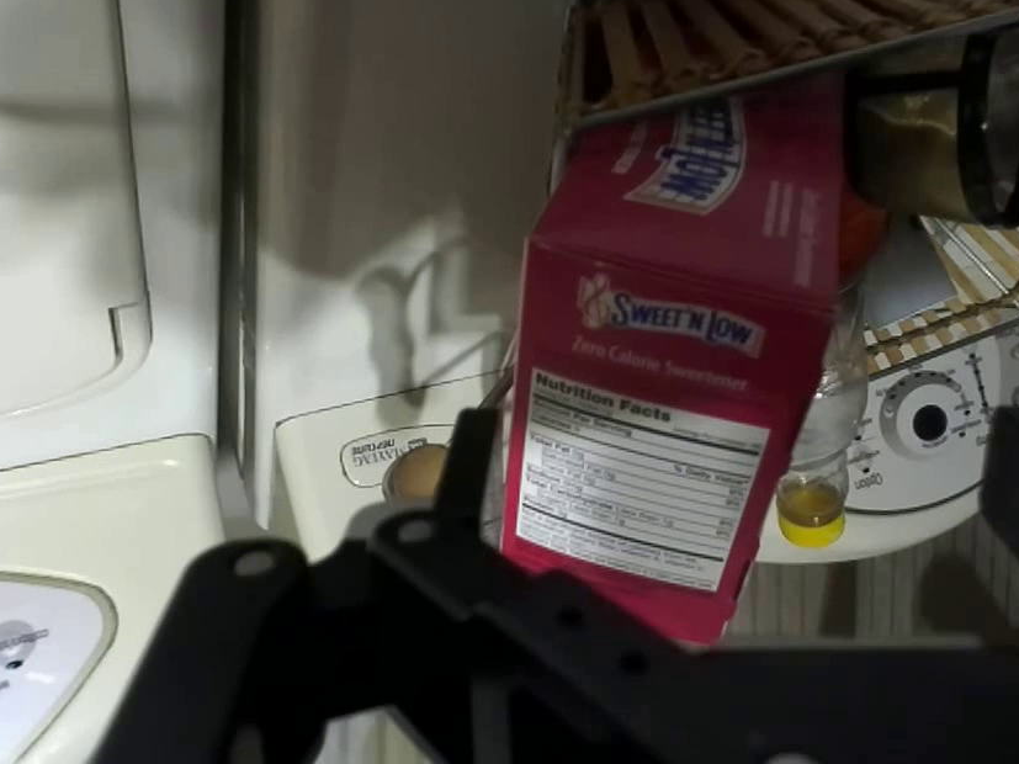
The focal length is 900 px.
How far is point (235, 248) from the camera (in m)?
0.359
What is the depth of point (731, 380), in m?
0.195
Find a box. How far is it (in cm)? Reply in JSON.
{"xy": [678, 266], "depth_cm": 18.7}
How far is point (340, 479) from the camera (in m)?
0.479
